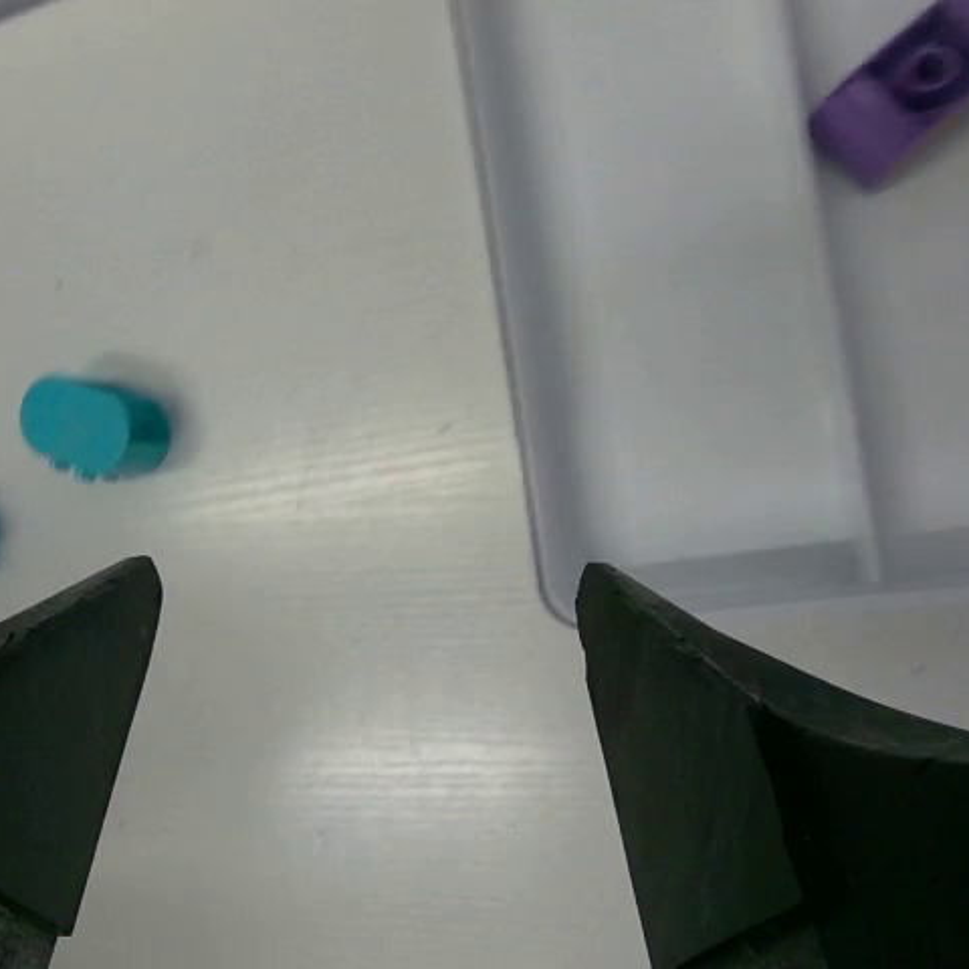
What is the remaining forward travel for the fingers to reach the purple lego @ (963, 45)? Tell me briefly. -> About 7.2 in.
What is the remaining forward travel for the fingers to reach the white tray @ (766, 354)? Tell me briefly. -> About 5.4 in.
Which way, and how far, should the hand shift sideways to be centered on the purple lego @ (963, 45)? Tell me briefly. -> My estimate is 7.2 in right.
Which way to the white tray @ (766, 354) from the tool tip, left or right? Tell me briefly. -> My answer: right.
